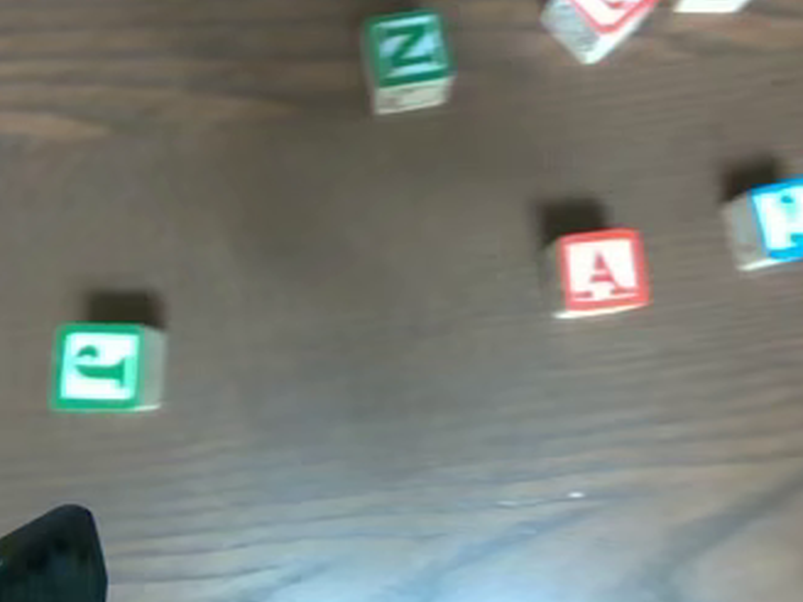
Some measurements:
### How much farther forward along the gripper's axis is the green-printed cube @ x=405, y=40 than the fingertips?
About 244 millimeters.

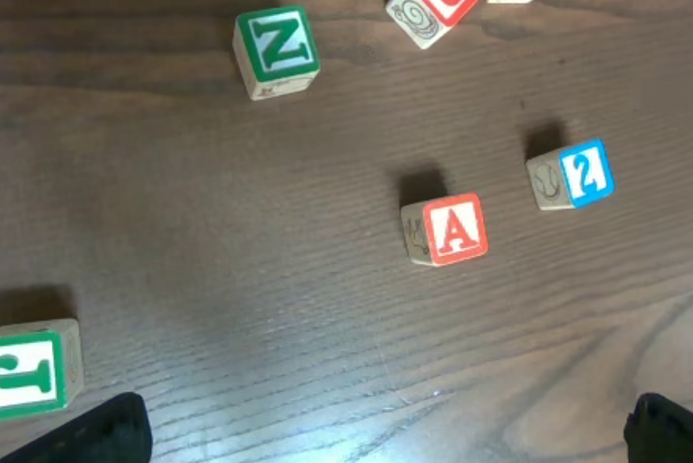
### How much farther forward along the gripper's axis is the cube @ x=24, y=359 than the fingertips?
About 77 millimeters.

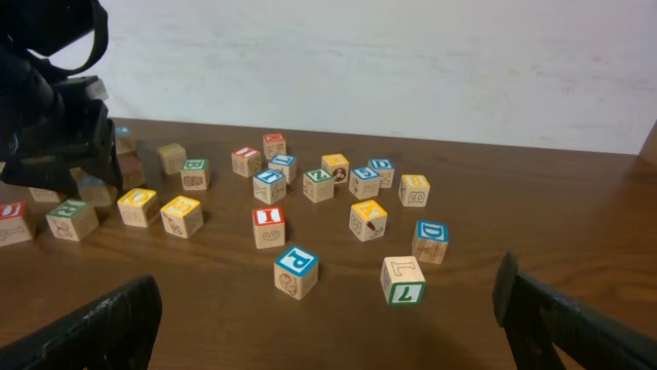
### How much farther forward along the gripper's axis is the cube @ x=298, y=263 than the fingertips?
About 164 millimeters.

